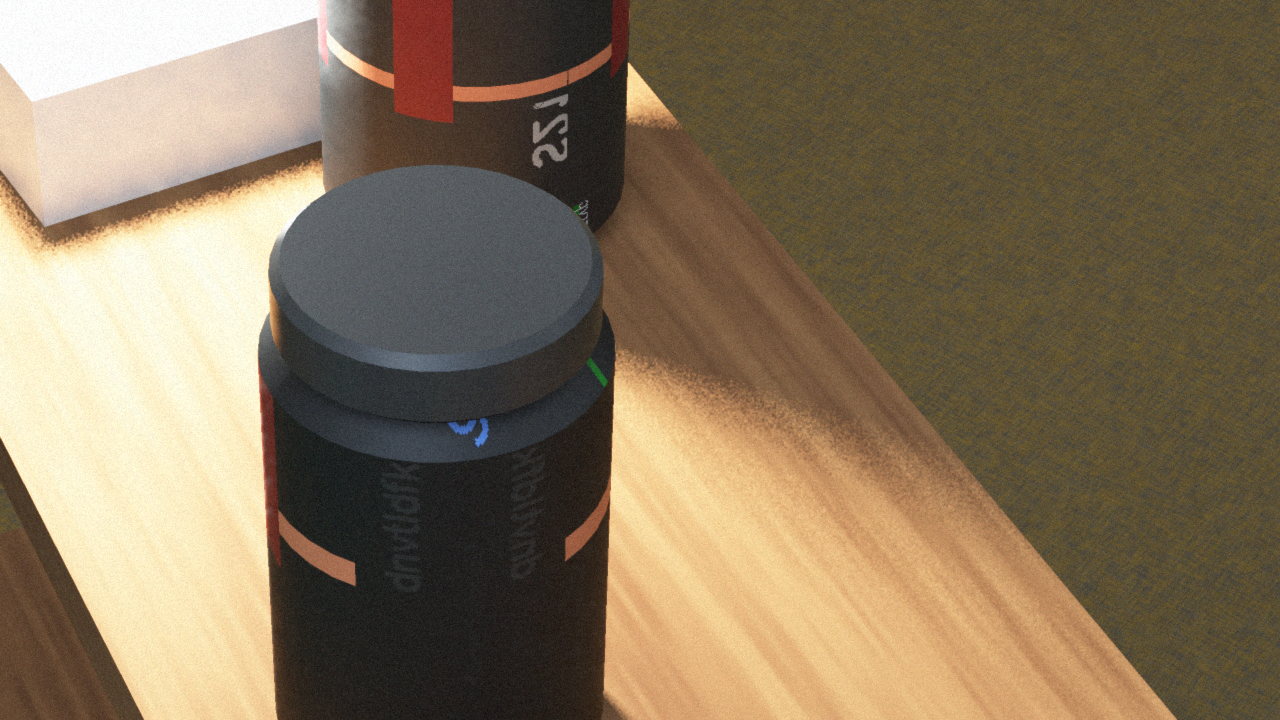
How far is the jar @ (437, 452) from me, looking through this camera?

57.2 centimetres

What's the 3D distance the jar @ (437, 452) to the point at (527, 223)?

4.7 centimetres

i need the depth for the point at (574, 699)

62.6 centimetres

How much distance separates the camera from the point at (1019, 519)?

249.9 centimetres

